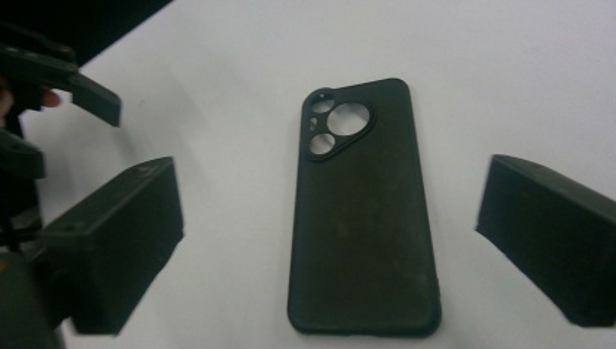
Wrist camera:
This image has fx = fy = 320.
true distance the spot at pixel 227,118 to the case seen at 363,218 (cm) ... 15.5
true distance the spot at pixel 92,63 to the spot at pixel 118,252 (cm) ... 44.4
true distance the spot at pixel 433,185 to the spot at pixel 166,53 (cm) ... 32.5
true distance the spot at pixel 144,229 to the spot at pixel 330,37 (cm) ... 25.6
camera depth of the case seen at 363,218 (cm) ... 17.8
